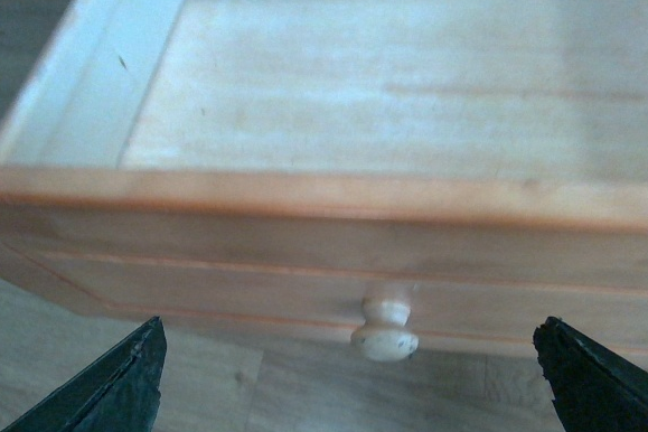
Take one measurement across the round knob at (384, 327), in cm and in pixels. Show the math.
Actual size ≈ 2.2 cm
Edge pixels: (384, 300), (384, 360)
Size in pixels = 360 - 300 = 60 px
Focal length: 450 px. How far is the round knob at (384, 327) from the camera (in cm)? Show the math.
Distance = focal length · actual size / size in pixels = 450 · 2.2 / 60 = 16.5 cm
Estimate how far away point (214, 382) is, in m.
0.504
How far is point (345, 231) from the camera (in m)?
0.124
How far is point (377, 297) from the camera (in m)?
0.167
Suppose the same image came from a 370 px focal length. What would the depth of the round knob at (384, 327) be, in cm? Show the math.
Distance = focal length · actual size / size in pixels = 370 · 2.2 / 60 = 13.6 cm
